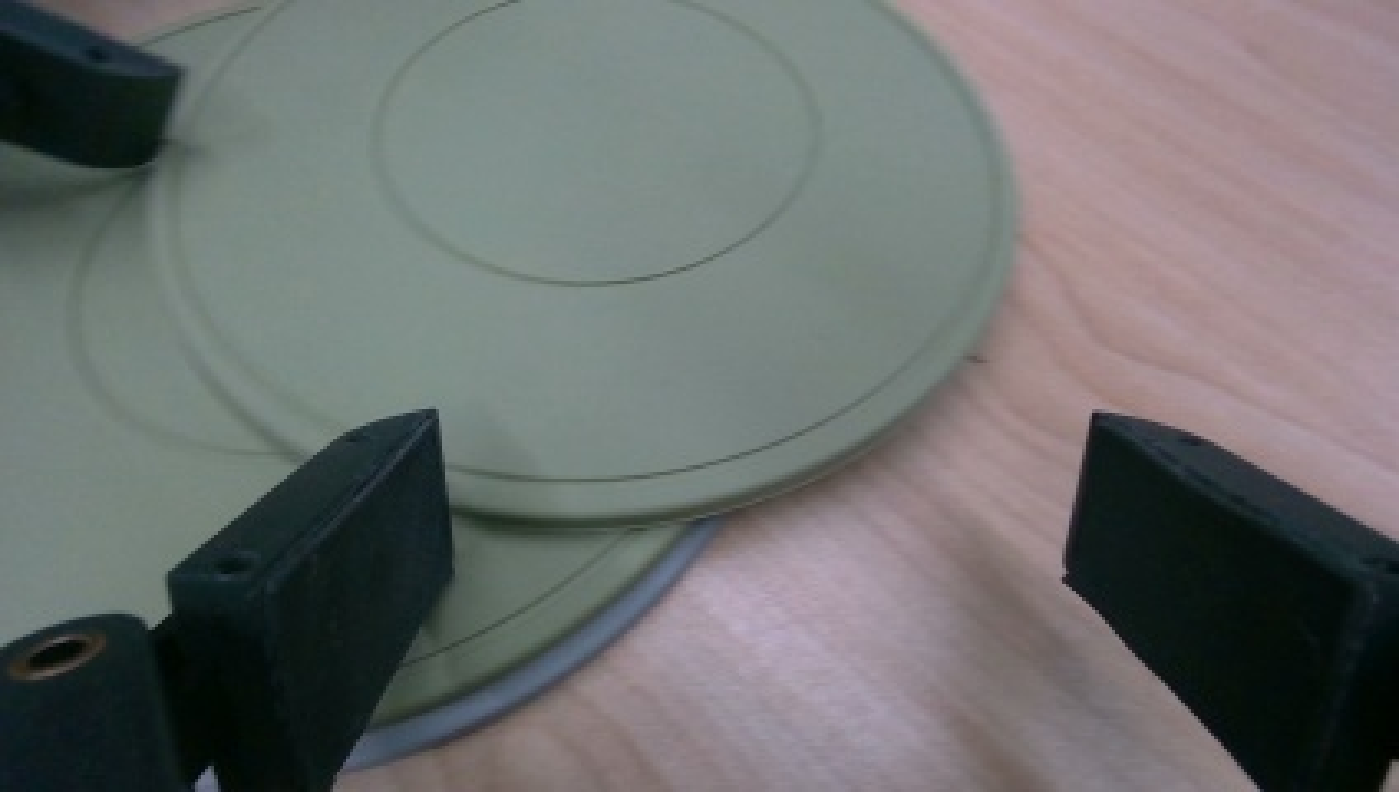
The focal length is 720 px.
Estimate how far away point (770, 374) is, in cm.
12.0
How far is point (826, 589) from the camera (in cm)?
11.0
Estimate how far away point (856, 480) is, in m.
0.119
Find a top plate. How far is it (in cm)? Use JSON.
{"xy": [595, 212], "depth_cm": 13.3}
